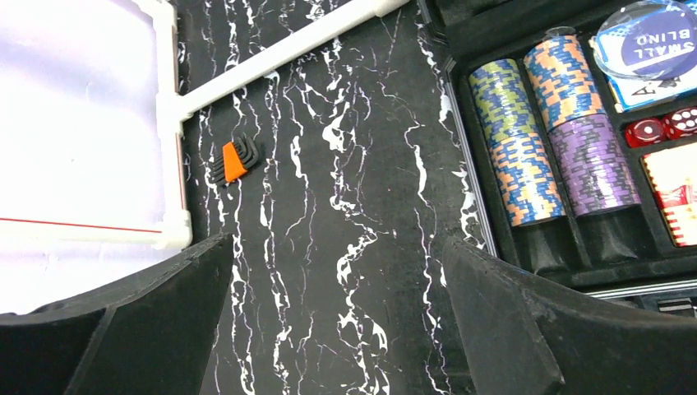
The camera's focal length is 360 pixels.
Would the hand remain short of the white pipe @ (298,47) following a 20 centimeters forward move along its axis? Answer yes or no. yes
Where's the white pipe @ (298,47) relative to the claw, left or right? Should be left.
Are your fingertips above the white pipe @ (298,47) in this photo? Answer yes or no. No.
